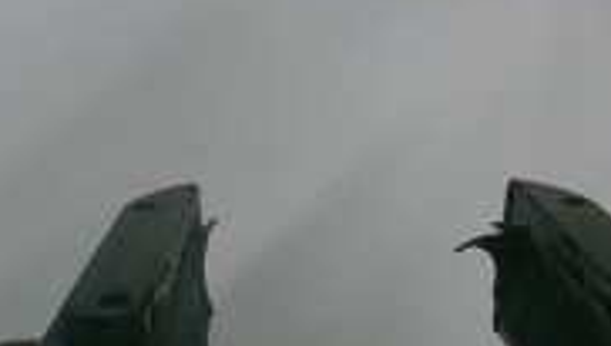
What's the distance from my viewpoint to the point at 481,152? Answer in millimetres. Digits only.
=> 177
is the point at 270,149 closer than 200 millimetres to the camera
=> Yes
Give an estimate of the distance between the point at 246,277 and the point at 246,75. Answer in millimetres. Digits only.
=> 48
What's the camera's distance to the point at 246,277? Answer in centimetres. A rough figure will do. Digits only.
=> 16
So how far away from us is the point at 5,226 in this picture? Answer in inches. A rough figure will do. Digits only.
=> 6
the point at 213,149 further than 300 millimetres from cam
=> No
